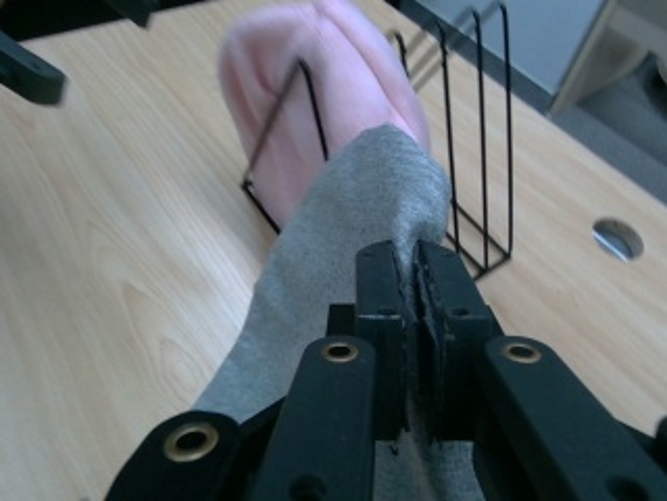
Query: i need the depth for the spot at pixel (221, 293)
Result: 35.2 cm
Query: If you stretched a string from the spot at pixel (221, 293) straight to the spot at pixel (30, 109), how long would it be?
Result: 28.6 cm
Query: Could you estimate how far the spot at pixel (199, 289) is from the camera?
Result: 35.3 cm
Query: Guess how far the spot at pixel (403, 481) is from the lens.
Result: 8.6 cm
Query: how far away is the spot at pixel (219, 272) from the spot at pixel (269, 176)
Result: 8.5 cm
